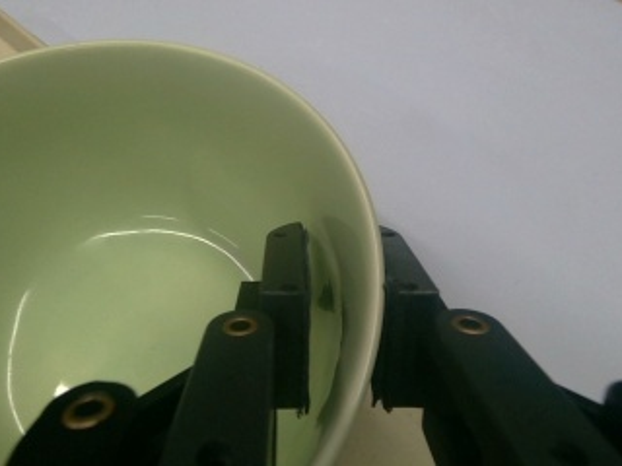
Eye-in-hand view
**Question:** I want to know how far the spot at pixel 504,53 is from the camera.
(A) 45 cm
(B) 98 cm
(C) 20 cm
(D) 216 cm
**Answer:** (C) 20 cm

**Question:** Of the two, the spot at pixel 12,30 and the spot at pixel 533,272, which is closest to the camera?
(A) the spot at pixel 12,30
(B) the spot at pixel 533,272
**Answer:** (B) the spot at pixel 533,272

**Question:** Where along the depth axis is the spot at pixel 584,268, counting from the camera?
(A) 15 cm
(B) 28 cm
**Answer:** (A) 15 cm

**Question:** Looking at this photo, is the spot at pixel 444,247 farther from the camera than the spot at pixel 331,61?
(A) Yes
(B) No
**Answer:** (B) No

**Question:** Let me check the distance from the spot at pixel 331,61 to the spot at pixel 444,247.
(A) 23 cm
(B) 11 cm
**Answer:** (B) 11 cm

